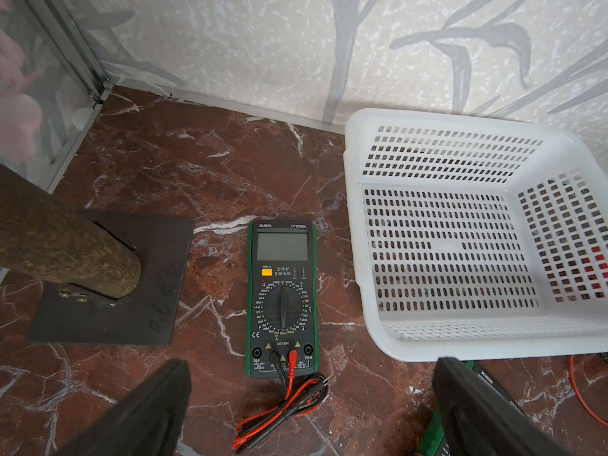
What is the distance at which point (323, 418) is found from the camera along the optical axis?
0.284 m

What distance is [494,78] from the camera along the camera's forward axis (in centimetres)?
35.7

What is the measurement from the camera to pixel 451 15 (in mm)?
300

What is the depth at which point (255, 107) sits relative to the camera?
1.443 feet

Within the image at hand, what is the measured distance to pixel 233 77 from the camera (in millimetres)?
410

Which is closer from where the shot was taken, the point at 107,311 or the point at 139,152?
the point at 107,311

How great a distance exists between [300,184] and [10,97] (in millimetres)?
381

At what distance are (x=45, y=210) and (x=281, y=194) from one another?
0.246m

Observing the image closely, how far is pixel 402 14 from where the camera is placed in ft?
1.007

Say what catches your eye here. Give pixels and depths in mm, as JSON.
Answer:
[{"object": "green multimeter", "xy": [282, 299], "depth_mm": 293}, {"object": "dark base plate", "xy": [159, 278], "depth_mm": 310}]

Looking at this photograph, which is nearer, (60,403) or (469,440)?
(469,440)

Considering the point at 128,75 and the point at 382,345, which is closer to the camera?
the point at 382,345

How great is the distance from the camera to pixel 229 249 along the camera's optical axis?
33.7cm

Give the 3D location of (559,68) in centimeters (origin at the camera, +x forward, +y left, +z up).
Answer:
(33.4, -34.5, 20.2)

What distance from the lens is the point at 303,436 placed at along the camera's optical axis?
276mm

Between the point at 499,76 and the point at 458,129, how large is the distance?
0.115 m

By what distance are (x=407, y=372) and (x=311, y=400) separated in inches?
4.84

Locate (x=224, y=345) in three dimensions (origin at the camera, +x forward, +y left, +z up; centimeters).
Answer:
(29.7, 9.1, -12.6)
